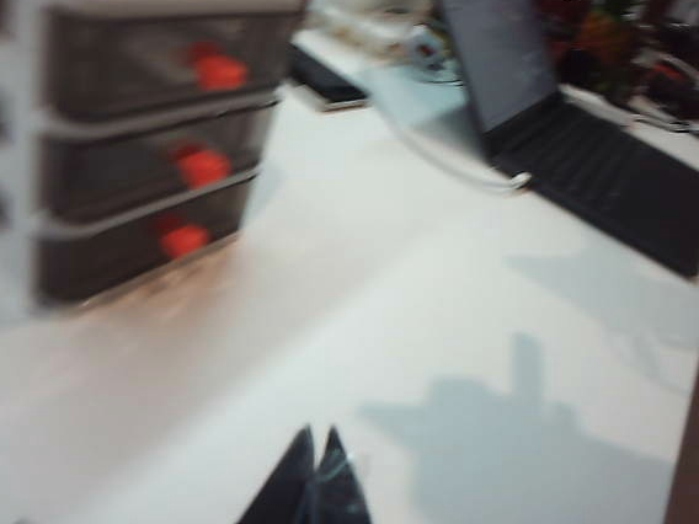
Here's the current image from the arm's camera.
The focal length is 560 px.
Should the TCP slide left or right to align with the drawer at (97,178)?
left
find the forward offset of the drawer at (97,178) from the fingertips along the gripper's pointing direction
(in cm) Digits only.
17.0
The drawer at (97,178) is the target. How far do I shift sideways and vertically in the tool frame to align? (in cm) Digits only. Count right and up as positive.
-11.9, -2.5
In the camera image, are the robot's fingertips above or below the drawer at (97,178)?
below
